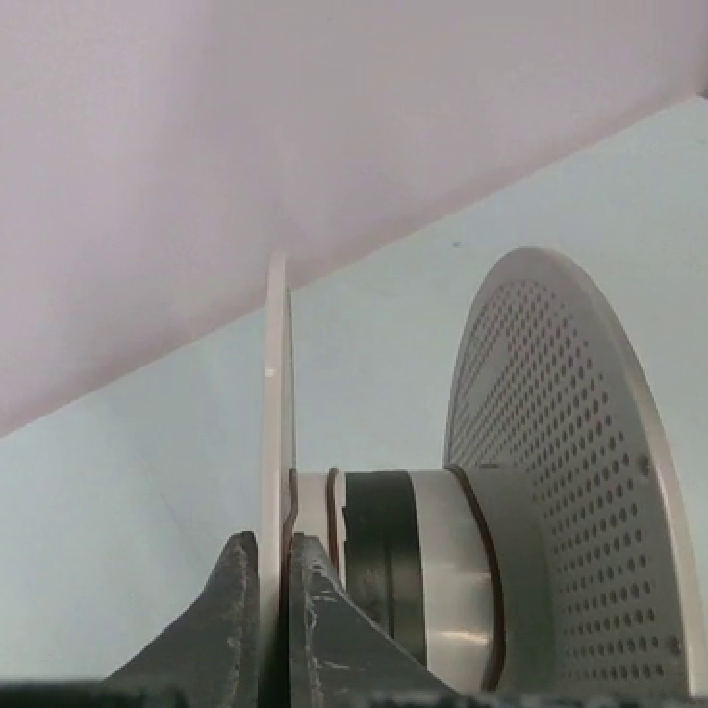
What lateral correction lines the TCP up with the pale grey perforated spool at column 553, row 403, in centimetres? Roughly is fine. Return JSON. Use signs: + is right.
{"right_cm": 6}

